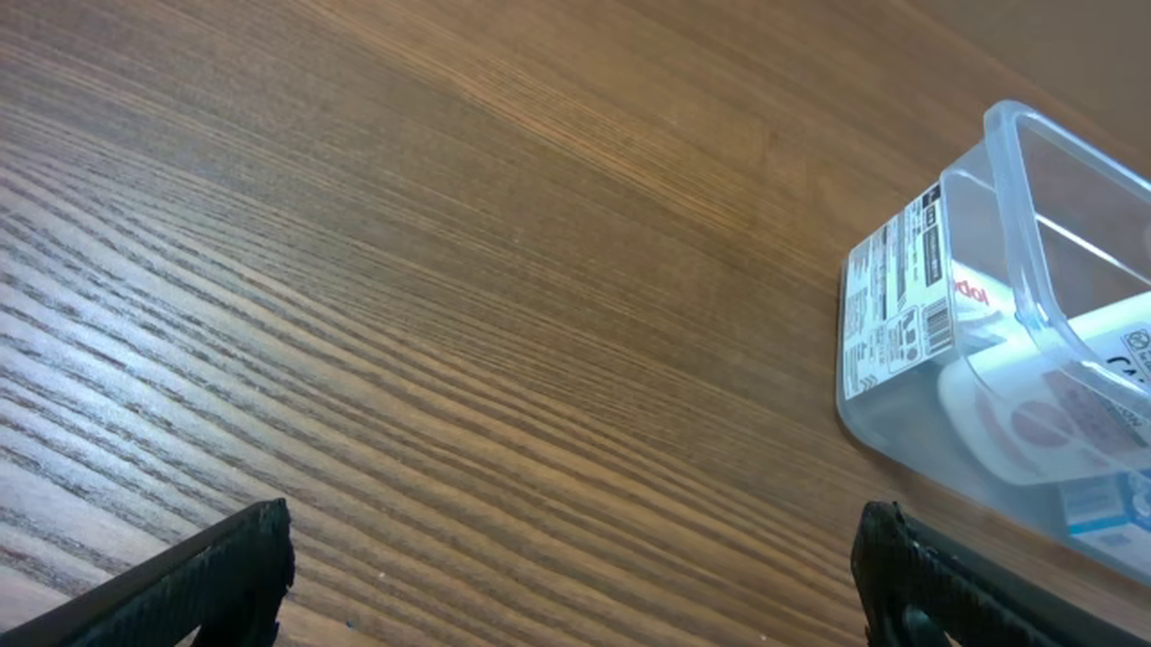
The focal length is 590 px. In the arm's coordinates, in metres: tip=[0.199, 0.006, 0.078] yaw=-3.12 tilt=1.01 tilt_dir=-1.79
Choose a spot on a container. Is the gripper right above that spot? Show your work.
Container: at (993, 392)
Going straight down, the gripper lands at: (458, 581)
Error right in the picture ~ 0.169 m
Error up in the picture ~ 0.061 m
Picture right, in the arm's axes = (cos(yaw), sin(yaw)) = (cos(-3.12), sin(-3.12)) = (-1.000, -0.022)
Picture up, in the arm's axes = (-sin(yaw), cos(yaw)) = (0.022, -1.000)
Move = error right * picture right + error up * picture up = 0.169 * (-1.000, -0.022) + 0.061 * (0.022, -1.000) = (-0.168, -0.065) m
New position = tip + move = (0.199, 0.006) + (-0.168, -0.065) = (0.031, -0.059) m
Distance to move = sqrt((-0.168)**2 + (-0.065)**2) = 0.180 m
Lined up (within 0.02 m)? 0.180 >= 0.02, so no
